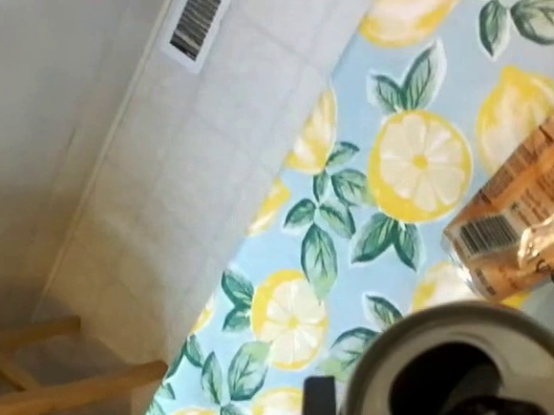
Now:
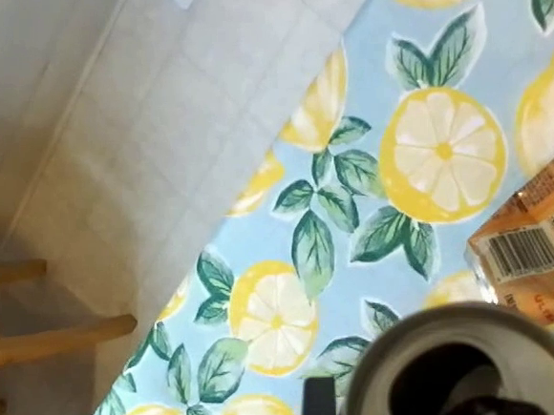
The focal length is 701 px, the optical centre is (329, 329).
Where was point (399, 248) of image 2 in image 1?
[390, 247]
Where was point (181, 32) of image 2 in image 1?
[194, 96]
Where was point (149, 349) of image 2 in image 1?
[184, 359]
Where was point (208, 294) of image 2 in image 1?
[232, 305]
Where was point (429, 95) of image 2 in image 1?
[404, 118]
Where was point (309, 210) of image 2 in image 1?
[313, 223]
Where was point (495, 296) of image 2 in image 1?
[468, 273]
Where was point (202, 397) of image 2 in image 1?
[233, 396]
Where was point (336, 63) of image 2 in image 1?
[326, 99]
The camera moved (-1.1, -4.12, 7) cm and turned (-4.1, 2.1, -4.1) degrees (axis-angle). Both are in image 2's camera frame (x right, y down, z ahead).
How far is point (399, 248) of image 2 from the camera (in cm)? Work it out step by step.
Same point in image 1: (390, 247)
Lens distortion: small
With the camera's turn undone = (390, 247) rotated by (4.1, -2.1, 4.1) degrees = (372, 200)
Disparity in y = 200 − 248 = -48 px
Pixels from centre = 200 − 329 = -129 px
Depth = (focal length × move down − pixels from centre × move ahead) / disparity = (701 × (-4.12) − (-129) × 7) / (-48) = (-2888.12 − (-903)) / (-48) = -1985.12 / (-48) = 41.4 cm
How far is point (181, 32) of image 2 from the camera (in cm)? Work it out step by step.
Same point in image 1: (194, 96)
Lens distortion: small
With the camera's turn undone = (194, 96) rotated by (4.1, -2.1, 4.1) degrees = (183, 26)
Disparity in y = 26 − 32 = -6 px, too small to triangulate
Estimated depth ≈ 138.1 cm
